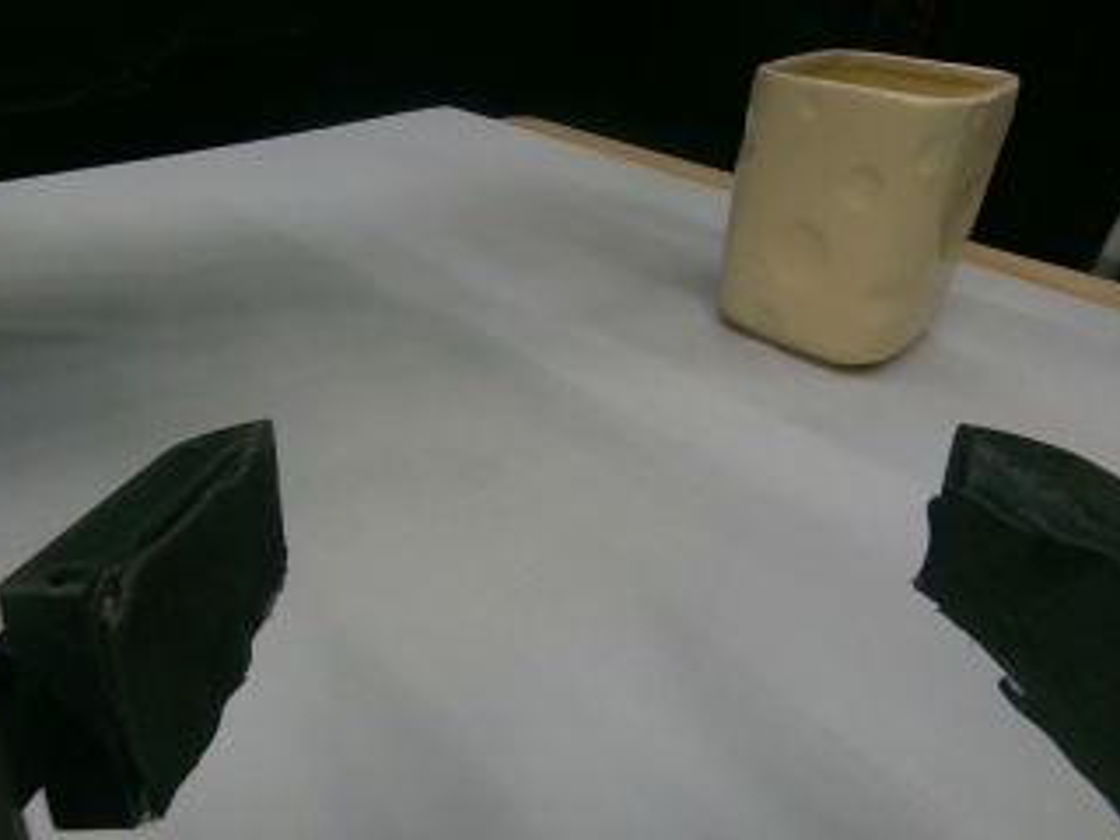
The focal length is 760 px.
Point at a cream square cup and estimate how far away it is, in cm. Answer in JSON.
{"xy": [876, 131], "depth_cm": 26.8}
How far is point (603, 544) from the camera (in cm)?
23.4
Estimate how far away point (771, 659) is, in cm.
19.9
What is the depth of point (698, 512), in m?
0.25
